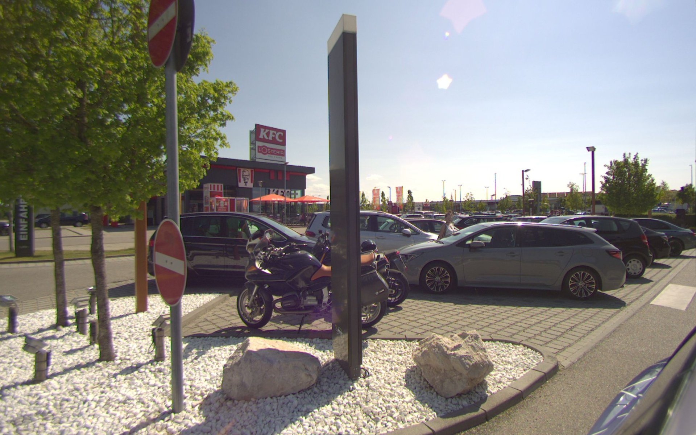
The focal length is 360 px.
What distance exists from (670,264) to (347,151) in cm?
1369

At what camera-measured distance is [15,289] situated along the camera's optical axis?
7296 mm

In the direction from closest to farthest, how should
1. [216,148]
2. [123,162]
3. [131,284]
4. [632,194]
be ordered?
[123,162] < [216,148] < [131,284] < [632,194]

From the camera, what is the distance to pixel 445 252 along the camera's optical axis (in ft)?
23.2

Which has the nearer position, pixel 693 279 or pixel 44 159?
pixel 44 159

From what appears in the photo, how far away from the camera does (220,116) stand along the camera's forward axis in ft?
11.5

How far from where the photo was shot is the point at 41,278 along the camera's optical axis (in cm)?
855

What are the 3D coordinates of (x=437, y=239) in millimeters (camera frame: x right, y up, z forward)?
(2212, -600, 8449)

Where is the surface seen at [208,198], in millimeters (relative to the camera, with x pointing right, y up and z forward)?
(-11391, 1221, 30365)

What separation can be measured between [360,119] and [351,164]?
0.37 metres

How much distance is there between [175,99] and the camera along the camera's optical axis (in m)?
3.01

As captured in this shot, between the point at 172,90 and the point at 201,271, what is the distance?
5582 millimetres

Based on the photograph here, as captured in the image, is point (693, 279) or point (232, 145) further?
point (693, 279)

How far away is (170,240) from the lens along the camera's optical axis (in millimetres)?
7582

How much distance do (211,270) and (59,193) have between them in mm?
4290

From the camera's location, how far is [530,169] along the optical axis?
3864 centimetres

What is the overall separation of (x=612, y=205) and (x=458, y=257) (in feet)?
73.3

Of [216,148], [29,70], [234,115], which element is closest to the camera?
[29,70]

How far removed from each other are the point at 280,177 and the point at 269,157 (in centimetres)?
3787

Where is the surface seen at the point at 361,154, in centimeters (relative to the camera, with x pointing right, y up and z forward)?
(16, 49, 315)

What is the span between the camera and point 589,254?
6834mm

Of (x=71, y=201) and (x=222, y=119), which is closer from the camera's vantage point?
(x=71, y=201)

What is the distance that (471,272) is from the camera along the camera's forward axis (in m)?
7.02
